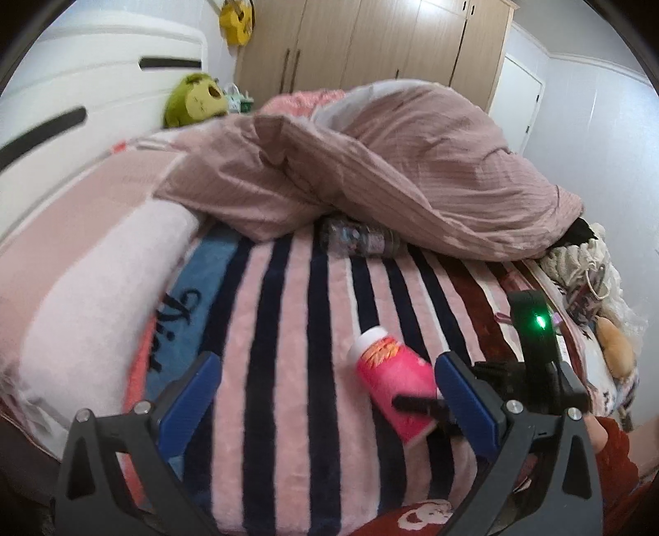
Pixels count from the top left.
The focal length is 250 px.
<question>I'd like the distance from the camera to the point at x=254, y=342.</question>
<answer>Around 0.292 m</answer>
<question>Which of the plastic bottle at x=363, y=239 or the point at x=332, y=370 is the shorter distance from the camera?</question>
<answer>The point at x=332, y=370</answer>
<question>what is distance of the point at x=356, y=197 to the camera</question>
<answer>Around 0.418 m</answer>
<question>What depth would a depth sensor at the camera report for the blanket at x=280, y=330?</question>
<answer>Around 0.314 m</answer>
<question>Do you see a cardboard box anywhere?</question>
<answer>No</answer>
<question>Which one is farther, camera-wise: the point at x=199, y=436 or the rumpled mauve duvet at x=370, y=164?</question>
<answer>The rumpled mauve duvet at x=370, y=164</answer>
